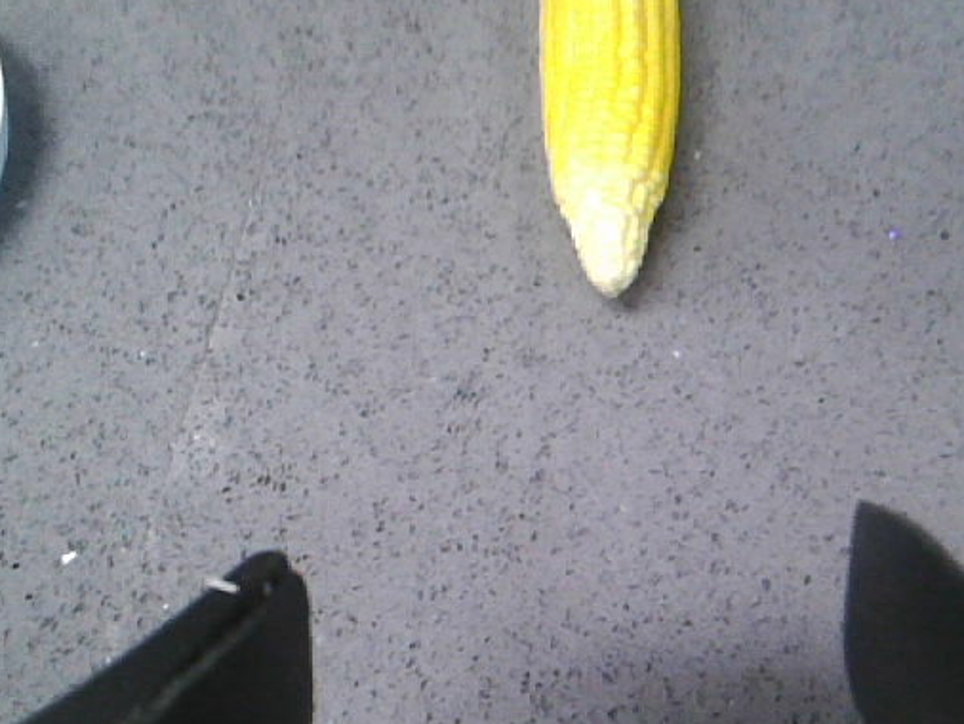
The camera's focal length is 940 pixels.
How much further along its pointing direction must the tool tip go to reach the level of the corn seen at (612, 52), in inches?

8.6 inches.

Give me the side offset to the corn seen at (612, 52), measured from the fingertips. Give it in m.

Right 0.010 metres.

